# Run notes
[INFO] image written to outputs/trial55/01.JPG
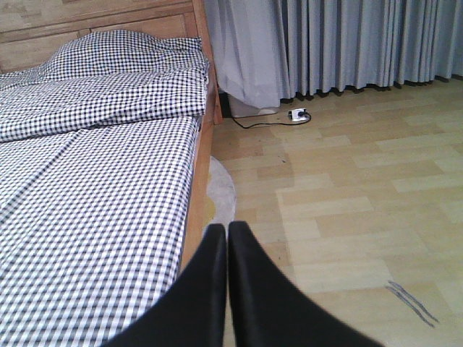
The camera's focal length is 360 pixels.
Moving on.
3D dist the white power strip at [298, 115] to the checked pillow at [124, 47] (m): 1.16
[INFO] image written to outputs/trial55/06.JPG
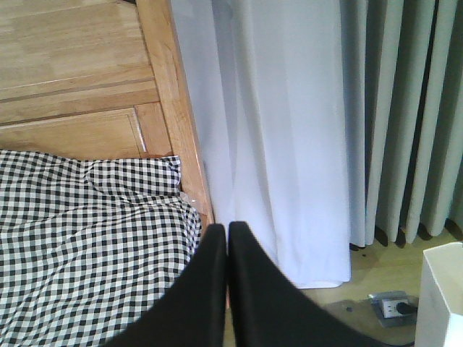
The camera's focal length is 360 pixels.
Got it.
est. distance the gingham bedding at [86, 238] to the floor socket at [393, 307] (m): 0.92
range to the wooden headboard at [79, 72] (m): 0.81
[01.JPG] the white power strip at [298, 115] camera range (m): 2.38
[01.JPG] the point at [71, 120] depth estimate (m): 1.43
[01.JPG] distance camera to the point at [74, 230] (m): 0.88
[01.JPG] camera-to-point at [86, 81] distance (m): 1.71
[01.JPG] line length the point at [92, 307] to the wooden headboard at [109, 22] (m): 1.90
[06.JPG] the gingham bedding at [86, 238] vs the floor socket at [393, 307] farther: floor socket
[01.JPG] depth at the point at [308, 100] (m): 2.61
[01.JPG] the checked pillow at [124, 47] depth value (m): 2.03
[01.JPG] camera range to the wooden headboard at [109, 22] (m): 2.17
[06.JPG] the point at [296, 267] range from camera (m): 1.12
